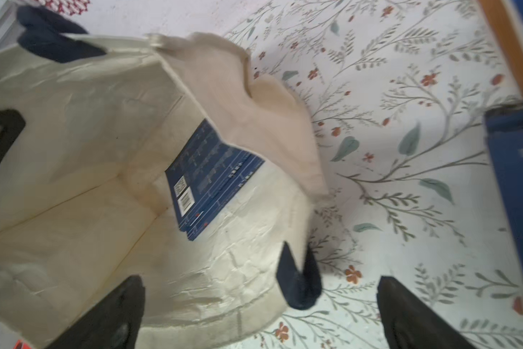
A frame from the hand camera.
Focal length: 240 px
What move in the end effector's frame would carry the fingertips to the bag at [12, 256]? 24.6 centimetres left, 10.1 centimetres down, 10.5 centimetres forward
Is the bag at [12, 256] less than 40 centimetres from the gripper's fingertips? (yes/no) Yes
